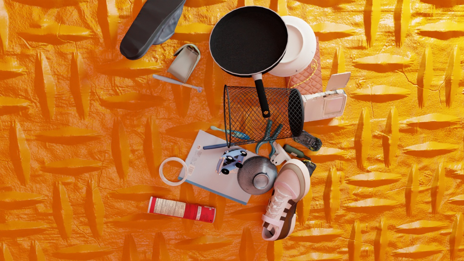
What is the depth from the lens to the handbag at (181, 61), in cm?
95.3
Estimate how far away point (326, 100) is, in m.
0.990
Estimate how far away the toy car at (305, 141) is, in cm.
109.0
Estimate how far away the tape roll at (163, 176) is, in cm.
106.8
